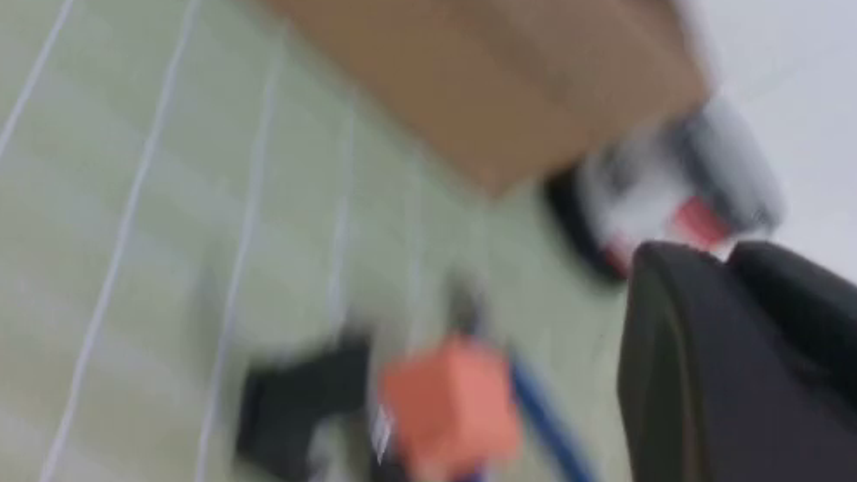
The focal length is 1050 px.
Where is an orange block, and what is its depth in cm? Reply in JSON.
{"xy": [447, 396], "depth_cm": 39.5}
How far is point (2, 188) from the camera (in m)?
0.318
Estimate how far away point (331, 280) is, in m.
0.417
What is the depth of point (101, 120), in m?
0.364
